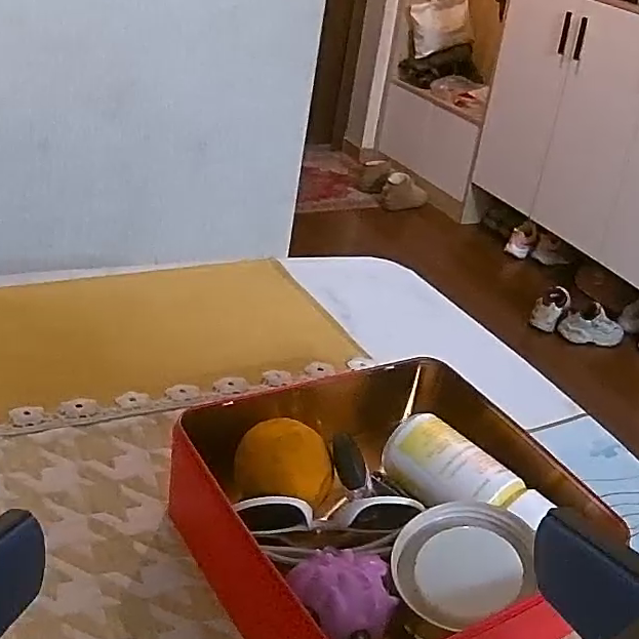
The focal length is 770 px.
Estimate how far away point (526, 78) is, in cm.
239.9
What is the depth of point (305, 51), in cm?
135.0
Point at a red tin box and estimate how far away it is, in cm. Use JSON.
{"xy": [237, 572], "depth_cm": 34.1}
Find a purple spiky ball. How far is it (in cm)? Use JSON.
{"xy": [346, 589], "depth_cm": 31.6}
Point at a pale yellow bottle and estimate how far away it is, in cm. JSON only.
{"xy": [453, 464], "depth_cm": 40.3}
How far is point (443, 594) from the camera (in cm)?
33.4
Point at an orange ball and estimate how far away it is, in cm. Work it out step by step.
Location: (284, 458)
Opposite edges: (235, 455), (330, 464)
Size in the image = sqrt((330 - 235)^2 + (464 - 455)^2) = 95 px
True size: about 4.9 cm
Distance from the camera = focal length * true size / size in the image = 770 * 4.9 / 95 = 39.7 cm
